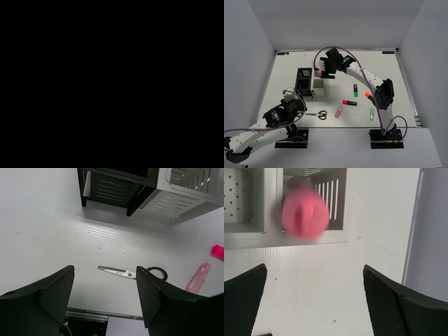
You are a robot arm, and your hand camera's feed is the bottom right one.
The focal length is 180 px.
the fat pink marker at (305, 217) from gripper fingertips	1.7 in
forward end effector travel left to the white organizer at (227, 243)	0.9 in
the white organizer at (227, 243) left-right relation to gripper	left
